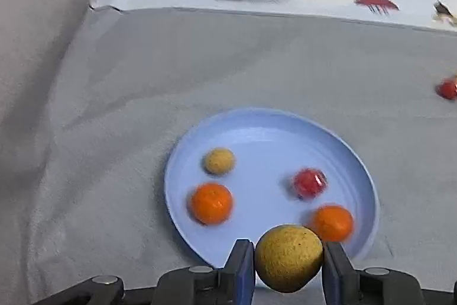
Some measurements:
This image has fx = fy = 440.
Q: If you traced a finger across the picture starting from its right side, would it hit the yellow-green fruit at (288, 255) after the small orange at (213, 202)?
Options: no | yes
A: no
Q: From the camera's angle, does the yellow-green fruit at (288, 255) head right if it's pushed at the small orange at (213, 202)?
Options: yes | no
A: no
